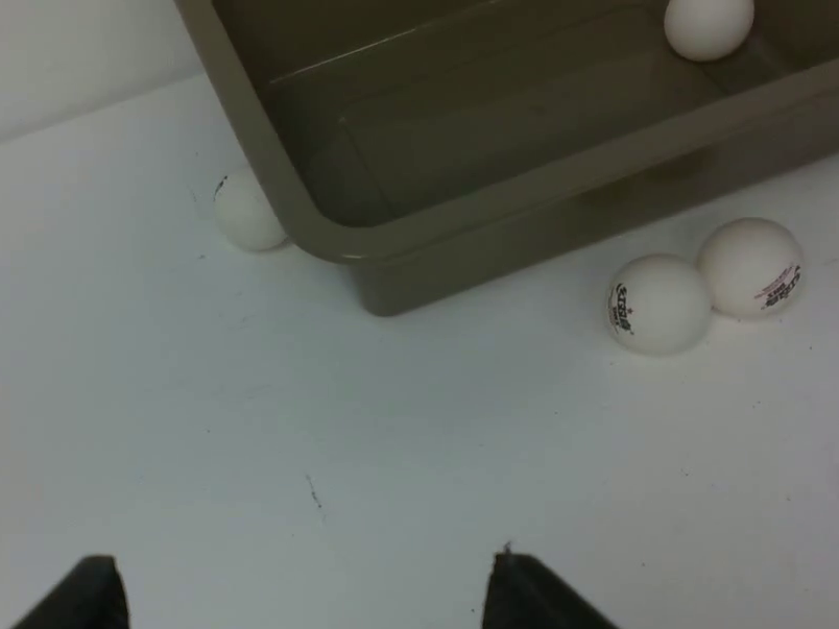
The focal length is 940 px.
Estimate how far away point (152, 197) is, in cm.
48.2
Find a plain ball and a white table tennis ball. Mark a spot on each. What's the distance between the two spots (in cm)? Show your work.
Plain ball: pixel (242, 212), depth ≈ 42.9 cm
White table tennis ball: pixel (660, 314), depth ≈ 37.1 cm
Gap across the image ≈ 17.4 cm
Depth gap = 42.9 - 37.1 = 5.8 cm
Distance = sqrt(gap across the image^2 + depth gap^2) = sqrt(17.4^2 + 5.8^2) = 18.3 cm
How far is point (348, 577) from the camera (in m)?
0.364
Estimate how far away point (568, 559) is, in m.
0.358
